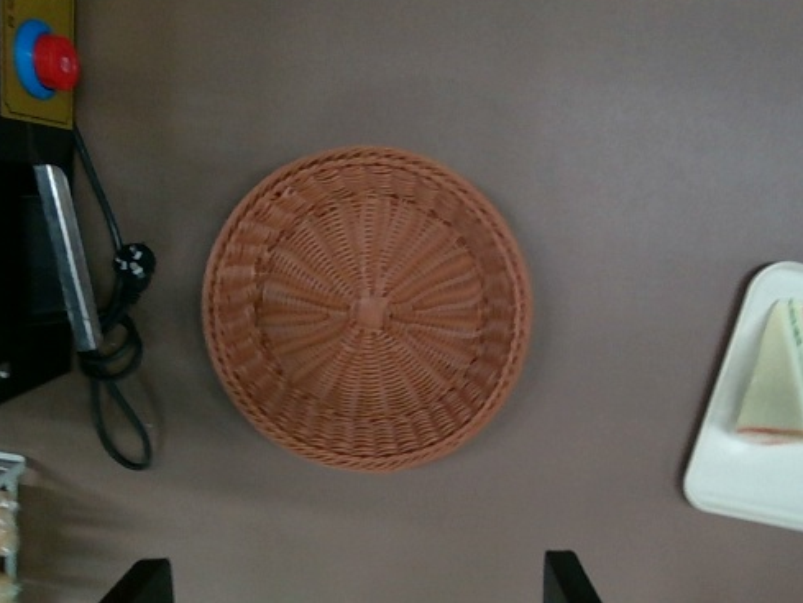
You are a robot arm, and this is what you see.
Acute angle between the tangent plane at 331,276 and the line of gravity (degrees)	90
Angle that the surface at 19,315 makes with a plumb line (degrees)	0
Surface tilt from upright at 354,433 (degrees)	39
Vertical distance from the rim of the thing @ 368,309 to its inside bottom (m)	0.047
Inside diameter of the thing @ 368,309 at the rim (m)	0.274
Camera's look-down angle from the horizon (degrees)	81
